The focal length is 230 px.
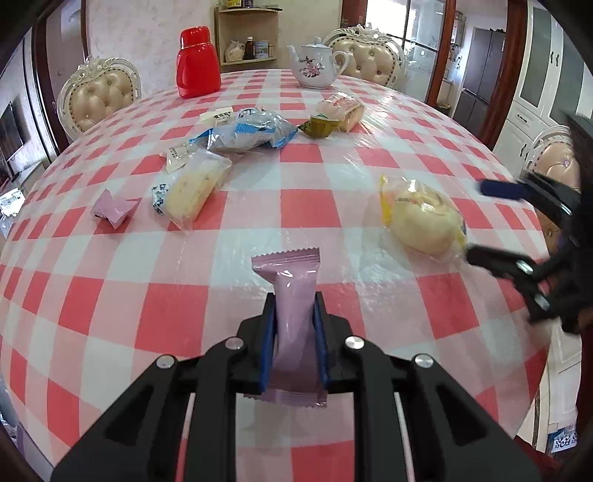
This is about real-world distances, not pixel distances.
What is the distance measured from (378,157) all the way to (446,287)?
8.26 inches

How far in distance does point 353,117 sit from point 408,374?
381 millimetres

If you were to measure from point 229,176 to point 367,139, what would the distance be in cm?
23.5

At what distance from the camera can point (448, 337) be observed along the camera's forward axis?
13.7 cm

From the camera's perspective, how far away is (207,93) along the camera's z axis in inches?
21.14

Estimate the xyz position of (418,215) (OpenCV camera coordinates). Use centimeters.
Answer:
(9.8, -2.2, 16.2)

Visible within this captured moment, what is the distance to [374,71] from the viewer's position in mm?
1027

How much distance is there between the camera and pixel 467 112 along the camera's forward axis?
1744mm

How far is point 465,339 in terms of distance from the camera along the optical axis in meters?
0.134

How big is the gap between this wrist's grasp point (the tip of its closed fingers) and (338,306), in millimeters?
41

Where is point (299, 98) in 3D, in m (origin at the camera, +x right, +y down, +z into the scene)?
(0.010, -0.357, 0.481)

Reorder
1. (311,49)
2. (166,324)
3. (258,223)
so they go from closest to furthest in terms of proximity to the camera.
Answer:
(166,324), (258,223), (311,49)

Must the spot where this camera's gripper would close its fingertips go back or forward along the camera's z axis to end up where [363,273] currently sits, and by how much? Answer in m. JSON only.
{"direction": "forward", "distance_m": 0.043}

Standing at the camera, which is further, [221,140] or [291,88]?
[291,88]

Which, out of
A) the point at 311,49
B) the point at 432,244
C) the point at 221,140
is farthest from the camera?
the point at 311,49

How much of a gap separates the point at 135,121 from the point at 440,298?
2.399ft

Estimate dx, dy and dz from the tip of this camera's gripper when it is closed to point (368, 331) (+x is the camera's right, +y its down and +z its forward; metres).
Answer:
(0.051, 0.026, 0.013)

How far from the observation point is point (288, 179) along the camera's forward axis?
9.86 inches

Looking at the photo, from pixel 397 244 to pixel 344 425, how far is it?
156 mm

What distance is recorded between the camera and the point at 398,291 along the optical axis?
164 mm

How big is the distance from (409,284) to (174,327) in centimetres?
18.4

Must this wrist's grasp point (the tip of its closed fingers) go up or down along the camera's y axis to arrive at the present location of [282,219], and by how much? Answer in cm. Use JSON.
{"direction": "up", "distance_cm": 5.7}

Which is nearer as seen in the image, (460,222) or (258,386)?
(258,386)

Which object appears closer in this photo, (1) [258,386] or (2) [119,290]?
(1) [258,386]

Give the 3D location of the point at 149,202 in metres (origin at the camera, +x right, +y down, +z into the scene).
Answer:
(-0.166, -0.047, 0.220)

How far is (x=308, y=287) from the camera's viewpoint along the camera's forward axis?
11.5cm

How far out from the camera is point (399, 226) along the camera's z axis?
0.573 ft
